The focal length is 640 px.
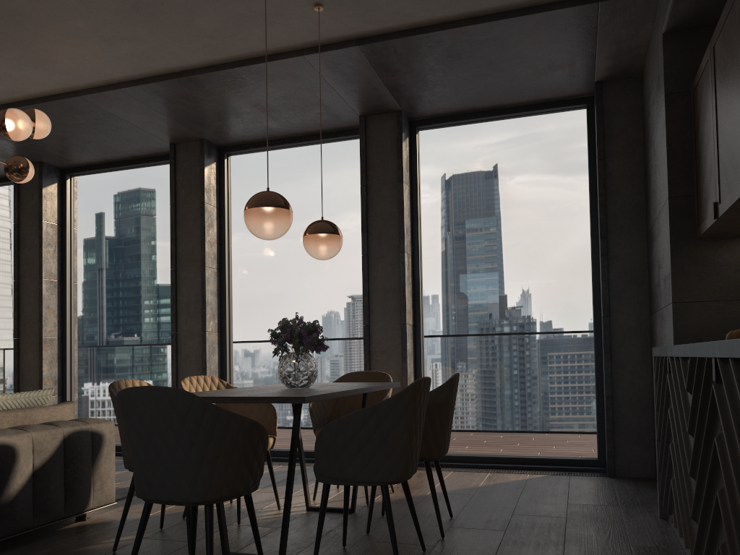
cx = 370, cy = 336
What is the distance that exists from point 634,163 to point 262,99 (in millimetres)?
2927

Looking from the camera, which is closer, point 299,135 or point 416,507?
point 416,507

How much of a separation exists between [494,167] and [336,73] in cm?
158

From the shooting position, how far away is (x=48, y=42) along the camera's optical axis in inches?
166

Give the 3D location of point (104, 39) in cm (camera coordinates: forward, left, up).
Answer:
(420, 175, 195)

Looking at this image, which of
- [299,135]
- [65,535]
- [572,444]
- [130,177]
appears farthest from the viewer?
[130,177]

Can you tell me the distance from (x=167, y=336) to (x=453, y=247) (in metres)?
2.98

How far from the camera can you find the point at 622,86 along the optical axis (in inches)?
191

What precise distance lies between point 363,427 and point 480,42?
2.93 meters

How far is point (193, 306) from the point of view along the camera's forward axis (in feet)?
19.6

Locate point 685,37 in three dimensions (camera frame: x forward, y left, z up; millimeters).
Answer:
(3631, -1795, 1696)

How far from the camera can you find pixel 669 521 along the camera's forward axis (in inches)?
135

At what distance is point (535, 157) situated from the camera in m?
5.30

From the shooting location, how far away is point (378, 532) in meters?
3.37

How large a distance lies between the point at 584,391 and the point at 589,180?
5.56 feet

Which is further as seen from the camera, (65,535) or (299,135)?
(299,135)

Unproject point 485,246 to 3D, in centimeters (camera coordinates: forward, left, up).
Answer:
(541, -98, 76)

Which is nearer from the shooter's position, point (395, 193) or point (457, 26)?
point (457, 26)

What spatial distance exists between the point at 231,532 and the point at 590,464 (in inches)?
117

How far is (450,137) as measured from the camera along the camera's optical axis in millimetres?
5533

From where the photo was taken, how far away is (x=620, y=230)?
15.8 feet

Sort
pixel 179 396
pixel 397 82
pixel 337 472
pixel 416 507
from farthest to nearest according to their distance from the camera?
pixel 397 82 > pixel 416 507 > pixel 337 472 > pixel 179 396

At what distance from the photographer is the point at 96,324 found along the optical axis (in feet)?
21.8
